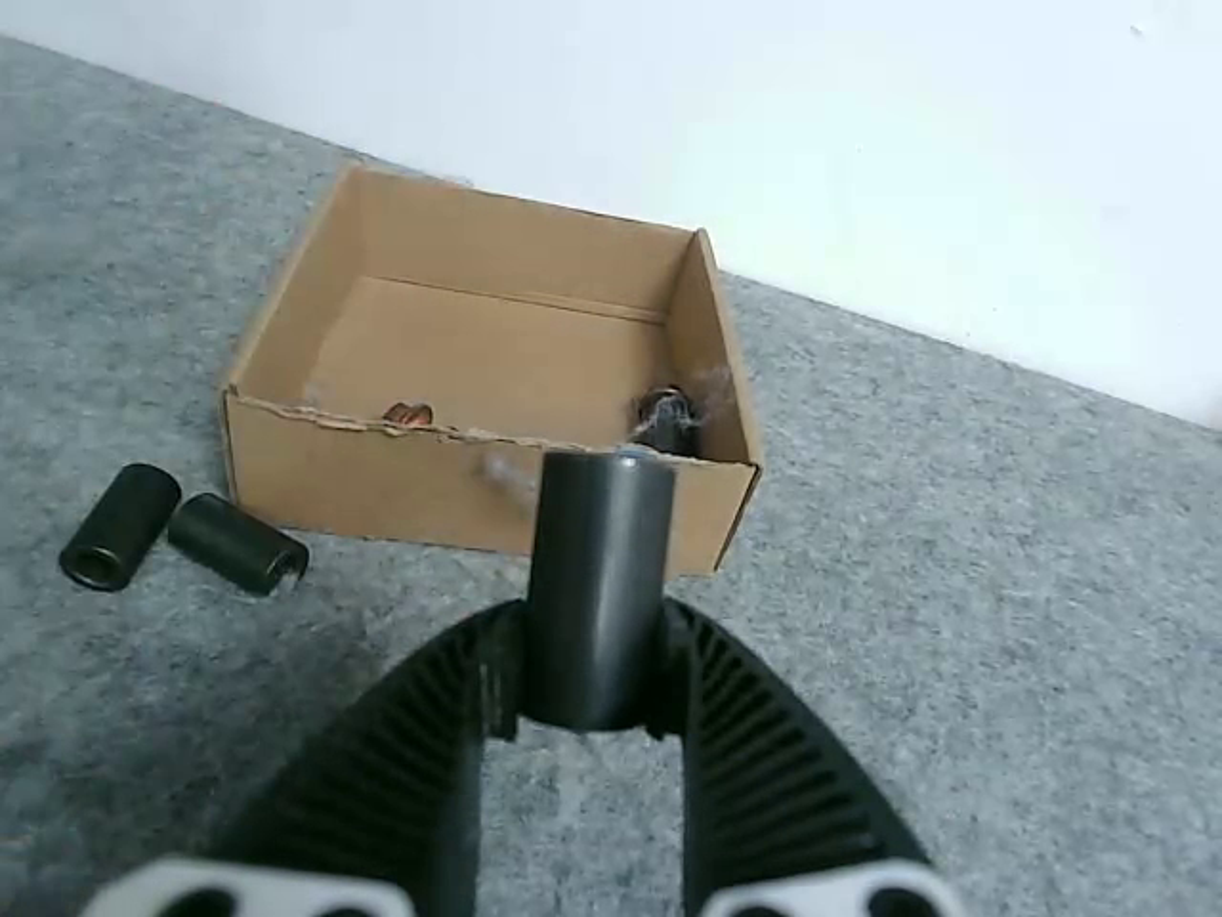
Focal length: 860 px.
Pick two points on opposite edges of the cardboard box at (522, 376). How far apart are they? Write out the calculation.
Actual size ≈ 15.1 cm
Edges: (246, 335), (750, 410)
Size in pixels = sqrt((750 - 246)^2 + (410 - 335)^2) = 510 px
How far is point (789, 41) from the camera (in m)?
0.392
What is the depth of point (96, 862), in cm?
18.2
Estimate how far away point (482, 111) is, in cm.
44.5
